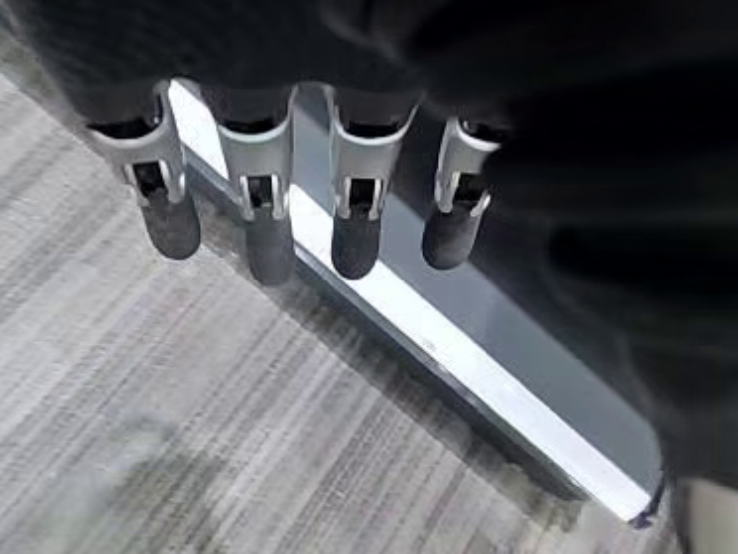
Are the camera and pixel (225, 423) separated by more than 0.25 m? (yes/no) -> Yes
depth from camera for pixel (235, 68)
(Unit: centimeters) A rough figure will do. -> 8 cm
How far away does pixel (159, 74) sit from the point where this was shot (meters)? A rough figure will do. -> 0.08 m
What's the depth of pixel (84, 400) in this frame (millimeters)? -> 514 mm
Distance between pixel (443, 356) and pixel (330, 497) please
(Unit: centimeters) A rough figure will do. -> 18 cm
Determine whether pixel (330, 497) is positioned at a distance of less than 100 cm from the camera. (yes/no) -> Yes
